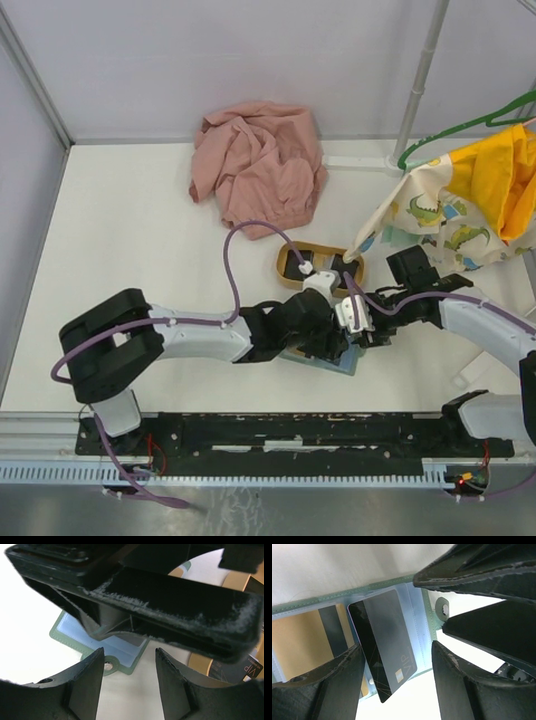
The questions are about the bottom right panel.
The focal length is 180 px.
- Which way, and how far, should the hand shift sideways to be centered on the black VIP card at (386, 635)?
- 1.0 cm to the left.
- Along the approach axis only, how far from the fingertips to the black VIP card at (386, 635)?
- 0.5 cm.
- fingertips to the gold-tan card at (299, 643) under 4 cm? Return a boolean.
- False
